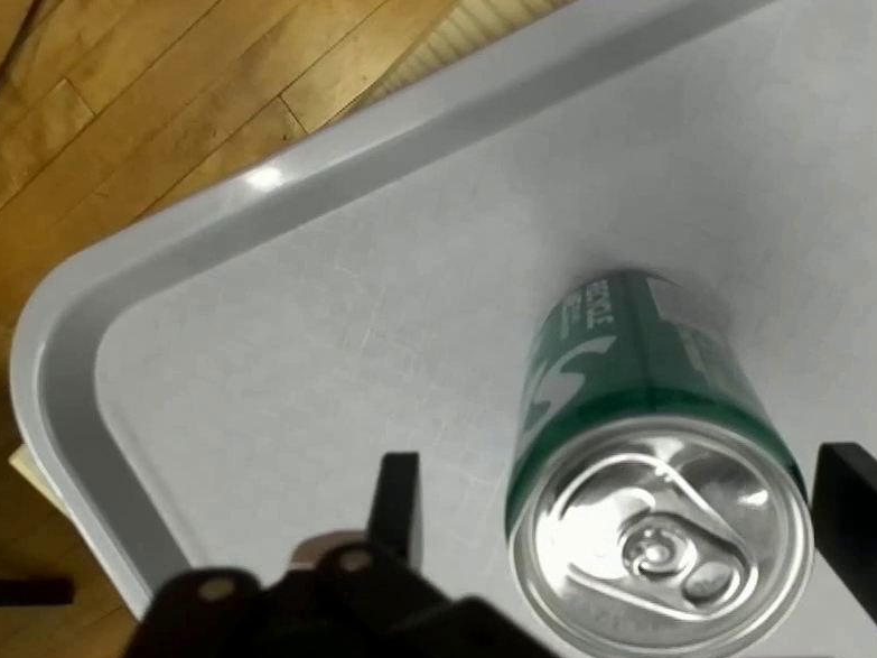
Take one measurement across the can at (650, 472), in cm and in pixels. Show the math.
Real size ≈ 5.2 cm
Endpoints: (510, 544), (765, 414)
Size in the image = √((765 - 510)² + (544 - 414)²) = 286 px
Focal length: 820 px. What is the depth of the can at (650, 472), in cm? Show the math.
Depth = focal length · real size / size in the image = 820 · 5.2 / 286 = 14.9 cm
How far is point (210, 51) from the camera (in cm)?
93.7
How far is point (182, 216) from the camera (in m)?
0.231
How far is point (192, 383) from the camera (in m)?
0.267
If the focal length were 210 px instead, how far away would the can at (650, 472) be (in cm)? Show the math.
Depth = focal length · real size / size in the image = 210 · 5.2 / 286 = 3.8 cm
